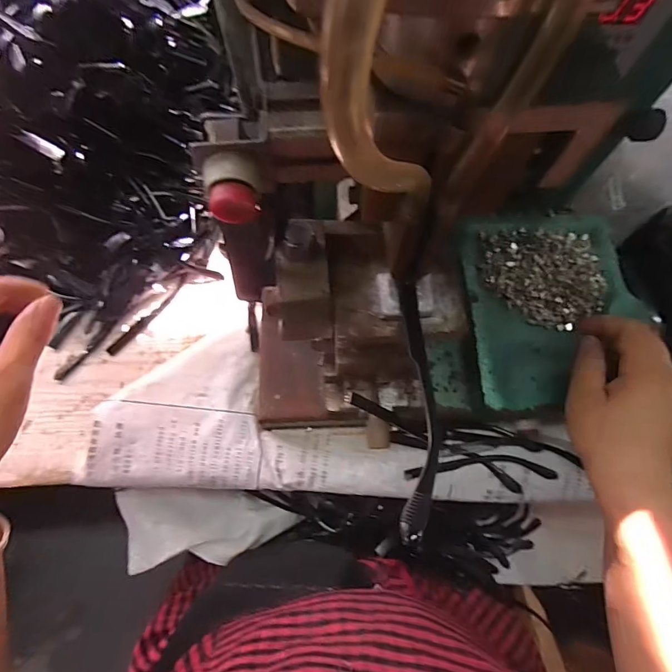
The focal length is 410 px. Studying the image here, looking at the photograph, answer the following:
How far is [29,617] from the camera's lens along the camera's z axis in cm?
105.9

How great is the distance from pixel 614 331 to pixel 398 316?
0.201 m

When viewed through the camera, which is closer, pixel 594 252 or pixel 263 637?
pixel 263 637

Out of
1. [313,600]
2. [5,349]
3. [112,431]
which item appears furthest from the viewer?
[112,431]

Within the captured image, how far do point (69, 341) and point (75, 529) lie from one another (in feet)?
3.232

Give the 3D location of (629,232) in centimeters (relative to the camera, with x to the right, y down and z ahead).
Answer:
(32.2, -11.3, 44.6)

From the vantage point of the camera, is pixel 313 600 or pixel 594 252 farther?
pixel 594 252

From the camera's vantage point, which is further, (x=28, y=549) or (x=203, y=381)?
(x=28, y=549)

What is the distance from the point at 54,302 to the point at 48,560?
1209 mm

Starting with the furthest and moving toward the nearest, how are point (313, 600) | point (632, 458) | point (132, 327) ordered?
point (132, 327) > point (313, 600) > point (632, 458)

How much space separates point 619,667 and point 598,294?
31.1 centimetres

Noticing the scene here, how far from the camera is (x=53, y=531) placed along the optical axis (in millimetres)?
1122

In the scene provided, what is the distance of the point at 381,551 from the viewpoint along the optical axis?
17.20 inches

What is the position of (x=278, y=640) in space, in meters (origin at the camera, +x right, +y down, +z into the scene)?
(-0.038, 0.202, 0.270)

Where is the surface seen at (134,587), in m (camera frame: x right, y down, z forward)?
(-0.575, 0.717, 1.155)

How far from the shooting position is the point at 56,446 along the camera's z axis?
1.340ft

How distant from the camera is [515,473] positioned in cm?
40.2

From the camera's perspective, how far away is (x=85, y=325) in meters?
0.447

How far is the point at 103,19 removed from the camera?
0.363 meters

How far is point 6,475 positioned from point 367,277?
407mm

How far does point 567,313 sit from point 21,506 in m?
1.332

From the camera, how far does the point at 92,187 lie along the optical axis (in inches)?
16.85

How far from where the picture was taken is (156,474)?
0.396 metres
